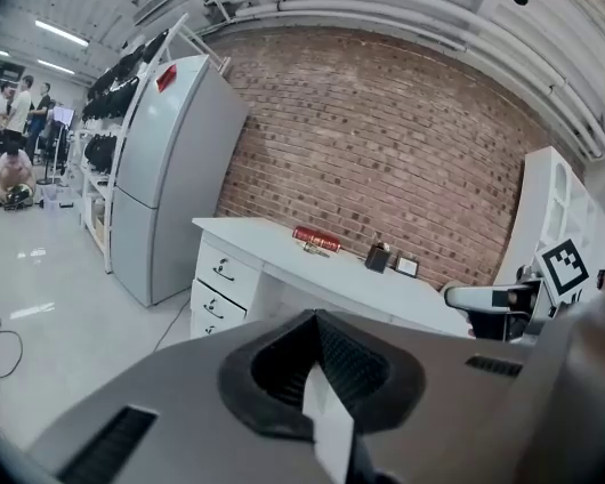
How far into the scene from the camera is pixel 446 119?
774 mm

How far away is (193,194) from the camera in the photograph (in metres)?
0.957

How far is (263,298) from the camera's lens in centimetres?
77.1

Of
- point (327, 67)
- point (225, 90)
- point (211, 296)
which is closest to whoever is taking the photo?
point (211, 296)

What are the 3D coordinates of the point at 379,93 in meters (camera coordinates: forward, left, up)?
(0.865, -0.521, 1.014)

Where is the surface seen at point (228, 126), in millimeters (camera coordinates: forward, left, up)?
(951, 498, 757)

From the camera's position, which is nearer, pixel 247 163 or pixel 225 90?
pixel 225 90

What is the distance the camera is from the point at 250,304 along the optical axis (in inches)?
26.58

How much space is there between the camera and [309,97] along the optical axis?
0.989m

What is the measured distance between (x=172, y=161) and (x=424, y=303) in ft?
4.452

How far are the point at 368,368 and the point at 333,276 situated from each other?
552 mm

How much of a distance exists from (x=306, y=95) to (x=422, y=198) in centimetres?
108.1

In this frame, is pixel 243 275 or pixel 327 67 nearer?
pixel 243 275

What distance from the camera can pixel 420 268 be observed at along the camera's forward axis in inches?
38.71

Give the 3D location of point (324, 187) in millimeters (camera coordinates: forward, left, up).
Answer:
(1066, -142, 349)

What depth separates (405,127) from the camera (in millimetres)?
867

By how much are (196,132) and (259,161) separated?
477mm

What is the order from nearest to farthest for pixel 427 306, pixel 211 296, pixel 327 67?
pixel 427 306, pixel 211 296, pixel 327 67

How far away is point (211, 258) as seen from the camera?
0.697 m

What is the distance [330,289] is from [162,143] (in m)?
1.017

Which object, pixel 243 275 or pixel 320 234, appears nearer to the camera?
pixel 243 275

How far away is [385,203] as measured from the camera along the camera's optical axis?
38.80 inches

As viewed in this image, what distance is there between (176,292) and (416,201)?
5.811ft
